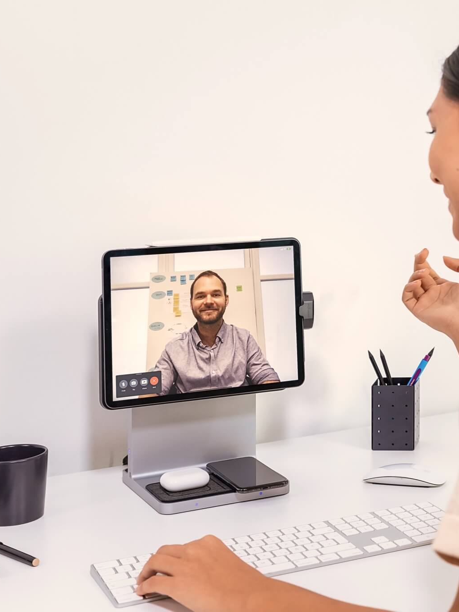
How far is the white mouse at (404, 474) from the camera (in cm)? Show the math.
Edges: (365, 477), (445, 482)
Physical span parallel to the image plane ~ 12.5 cm
Span in pixels = sqrt((445 - 365)**2 + (482 - 477)**2) = 80 px
Focal length ~ 800 px
Distance = focal length * physical span / span in pixels = 800 * 12.5 / 80 = 125.0 cm
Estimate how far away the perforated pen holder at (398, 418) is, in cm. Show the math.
Edges: (395, 377), (395, 450)
Physical span parallel to the image plane ~ 13.1 cm
Span in pixels = 450 - 377 = 73 px
Distance = focal length * physical span / span in pixels = 800 * 13.1 / 73 = 143.6 cm
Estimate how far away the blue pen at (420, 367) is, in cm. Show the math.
Edges: (432, 348), (410, 386)
Physical span parallel to the image plane ~ 8.0 cm
Span in pixels = sqrt((432 - 410)**2 + (386 - 348)**2) = 44 px
Distance = focal length * physical span / span in pixels = 800 * 8.0 / 44 = 145.5 cm
